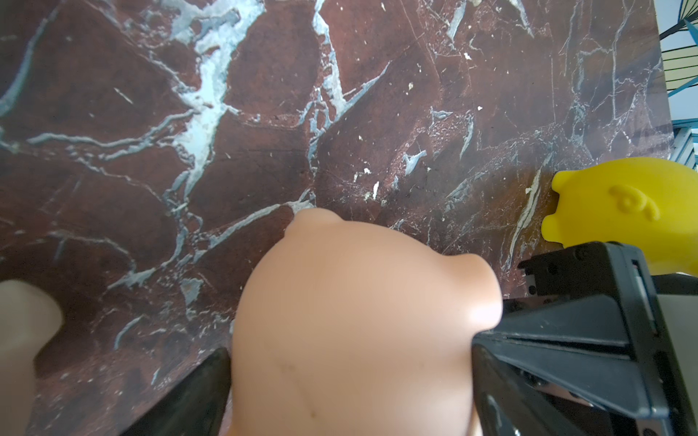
**Question:** Say how far the tool tip is from the yellow piggy bank.
**Answer:** Approx. 9.9 inches

